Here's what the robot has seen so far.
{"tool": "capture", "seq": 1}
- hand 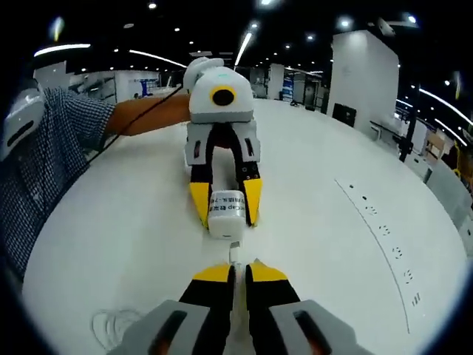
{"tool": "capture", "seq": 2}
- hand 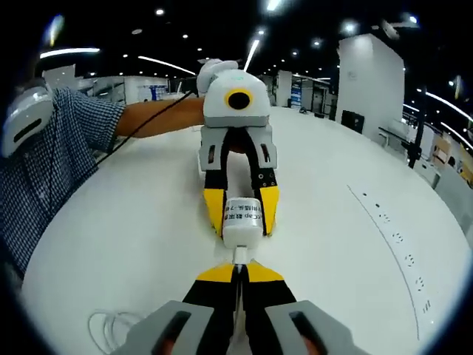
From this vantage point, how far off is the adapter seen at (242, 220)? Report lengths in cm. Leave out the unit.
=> 13
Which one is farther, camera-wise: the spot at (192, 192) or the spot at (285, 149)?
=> spot at (285, 149)
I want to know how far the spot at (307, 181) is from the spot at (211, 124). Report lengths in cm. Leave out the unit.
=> 19
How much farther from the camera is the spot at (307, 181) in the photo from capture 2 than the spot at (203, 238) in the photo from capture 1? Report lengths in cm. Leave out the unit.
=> 10
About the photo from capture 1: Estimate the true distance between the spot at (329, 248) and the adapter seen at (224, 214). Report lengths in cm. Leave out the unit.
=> 12
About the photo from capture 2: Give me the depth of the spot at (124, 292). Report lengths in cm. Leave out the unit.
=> 9
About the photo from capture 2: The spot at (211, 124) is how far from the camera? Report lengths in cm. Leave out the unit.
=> 16
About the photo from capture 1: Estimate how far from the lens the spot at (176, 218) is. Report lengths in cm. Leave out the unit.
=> 18
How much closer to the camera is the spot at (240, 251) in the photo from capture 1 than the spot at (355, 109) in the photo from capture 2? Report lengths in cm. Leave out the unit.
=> 174
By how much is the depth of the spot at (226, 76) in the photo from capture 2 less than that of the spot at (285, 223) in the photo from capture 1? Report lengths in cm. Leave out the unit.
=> 5
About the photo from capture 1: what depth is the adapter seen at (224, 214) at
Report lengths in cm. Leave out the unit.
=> 14
